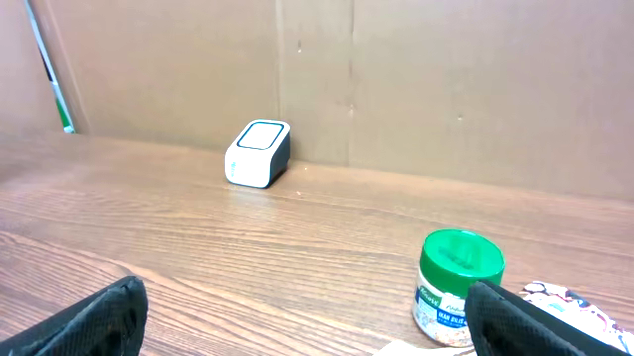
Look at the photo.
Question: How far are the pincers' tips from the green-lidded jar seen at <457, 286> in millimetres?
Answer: 196 mm

